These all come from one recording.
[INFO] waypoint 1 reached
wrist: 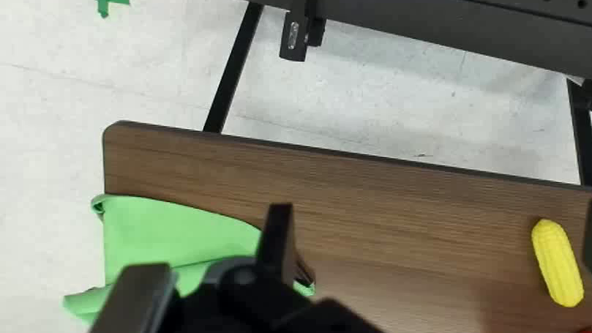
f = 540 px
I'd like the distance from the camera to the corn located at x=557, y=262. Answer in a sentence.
Measured from the camera, the corn located at x=557, y=262 is 0.478 metres away.

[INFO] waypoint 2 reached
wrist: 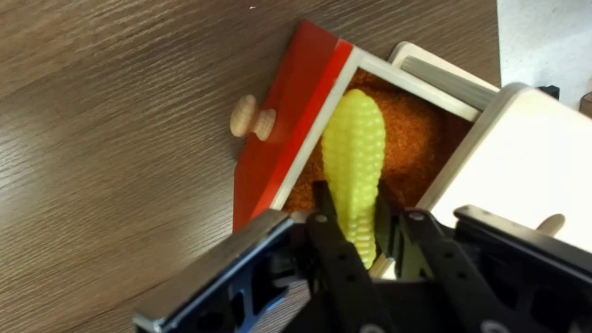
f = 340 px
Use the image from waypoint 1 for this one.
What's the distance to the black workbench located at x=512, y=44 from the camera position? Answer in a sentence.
In camera coordinates, the black workbench located at x=512, y=44 has a depth of 0.427 metres.

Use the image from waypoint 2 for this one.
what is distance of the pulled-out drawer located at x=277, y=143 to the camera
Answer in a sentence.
The range from the camera to the pulled-out drawer located at x=277, y=143 is 0.163 metres.

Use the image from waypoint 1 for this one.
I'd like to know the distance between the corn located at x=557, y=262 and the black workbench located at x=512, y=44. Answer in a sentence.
Measured in 3D, the distance from the corn located at x=557, y=262 to the black workbench located at x=512, y=44 is 0.207 metres.

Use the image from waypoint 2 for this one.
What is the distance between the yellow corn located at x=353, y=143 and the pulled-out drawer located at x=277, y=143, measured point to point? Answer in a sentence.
The real-world distance between the yellow corn located at x=353, y=143 and the pulled-out drawer located at x=277, y=143 is approximately 0.037 metres.

